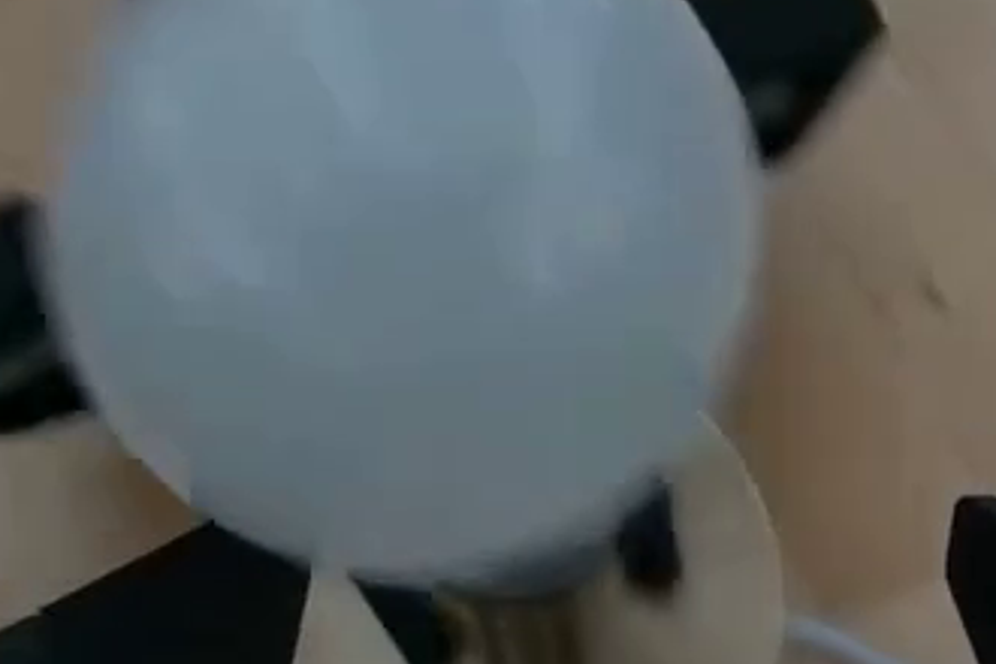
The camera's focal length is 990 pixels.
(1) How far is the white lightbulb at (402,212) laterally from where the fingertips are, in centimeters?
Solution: Left: 1.9 centimeters
